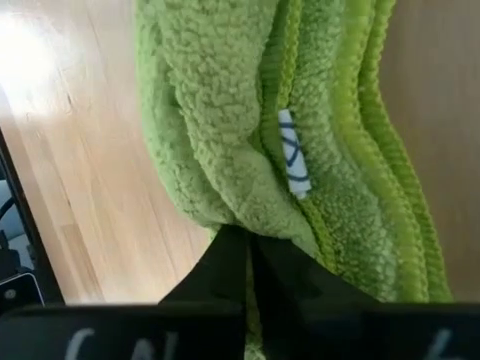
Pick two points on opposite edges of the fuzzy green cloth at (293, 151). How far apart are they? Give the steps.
Real size ≈ 6.7 cm
Endpoints: (149, 151), (404, 151)
Size in the image = 404 − 149 = 255 px
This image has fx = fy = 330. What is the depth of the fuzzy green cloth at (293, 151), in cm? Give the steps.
Distance = focal length × real size ÷ size in the image = 330 × 6.7 ÷ 255 = 8.7 cm
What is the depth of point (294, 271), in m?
0.068
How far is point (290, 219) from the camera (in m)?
0.087
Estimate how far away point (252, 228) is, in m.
0.086
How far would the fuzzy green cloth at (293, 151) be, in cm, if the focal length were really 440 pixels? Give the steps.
Distance = focal length × real size ÷ size in the image = 440 × 6.7 ÷ 255 = 11.6 cm
